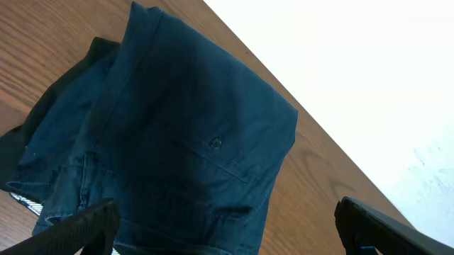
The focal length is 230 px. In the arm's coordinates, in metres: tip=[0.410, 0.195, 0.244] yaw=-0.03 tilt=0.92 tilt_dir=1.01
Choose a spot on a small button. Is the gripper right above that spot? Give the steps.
Small button: at (216, 144)
Spot straight below the gripper: (131, 201)
Gap right in the picture ≈ 0.084 m
Gap up in the picture ≈ 0.068 m
Picture right, in the arm's axes = (cos(yaw), sin(yaw)) = (cos(-0.03), sin(-0.03)) = (1.000, -0.030)
Picture up, in the arm's axes = (-sin(yaw), cos(yaw)) = (0.030, 1.000)
Move = gap right * picture right + gap up * picture up = 0.084 * (1.000, -0.030) + 0.068 * (0.030, 1.000) = (0.086, 0.065) m
New position = tip + move = (0.410, 0.195) + (0.086, 0.065) = (0.496, 0.260) m
Distance to move = sqrt(0.086^2 + 0.065^2) = 0.108 m
Lined up (within 0.02 m)? 0.108 >= 0.02, so no
